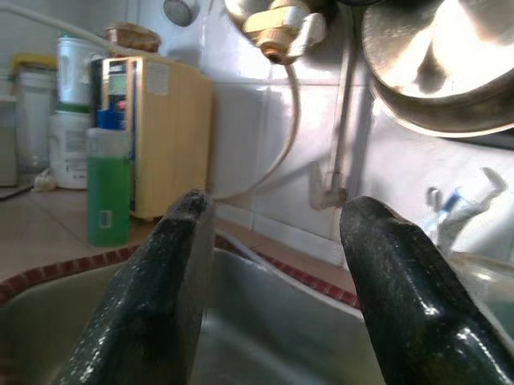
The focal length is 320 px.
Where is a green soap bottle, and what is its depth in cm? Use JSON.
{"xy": [108, 140], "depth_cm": 45.4}
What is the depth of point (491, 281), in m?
0.28
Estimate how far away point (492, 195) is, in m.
0.30
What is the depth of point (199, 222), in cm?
7.8
